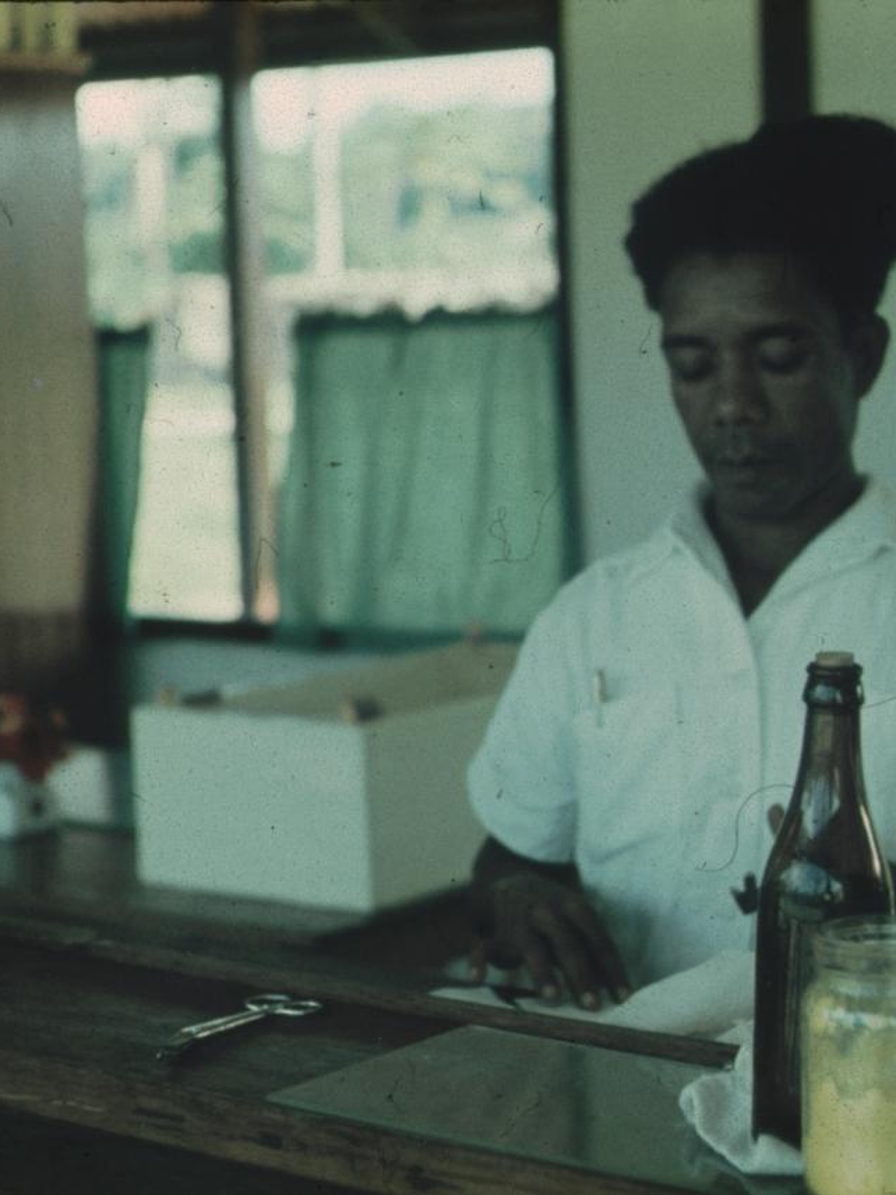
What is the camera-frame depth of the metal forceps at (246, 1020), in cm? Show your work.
Opposite edges: (156, 1057), (323, 1004)
Real size across the line of sight ≈ 12.3 cm
Size in the image = √((323 − 156)² + (1057 − 1004)²) = 175 px
Focal length ≈ 2010 px
Depth = focal length × real size / size in the image = 2010 × 12.3 / 175 = 141.3 cm
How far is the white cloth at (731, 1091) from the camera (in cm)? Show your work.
Opposite edges: (738, 1025), (800, 1177)
Real size across the line of sight ≈ 9.3 cm
Size in the image = √((800 − 738)² + (1177 − 1025)²) = 164 px
Depth = focal length × real size / size in the image = 2010 × 9.3 / 164 = 114.0 cm
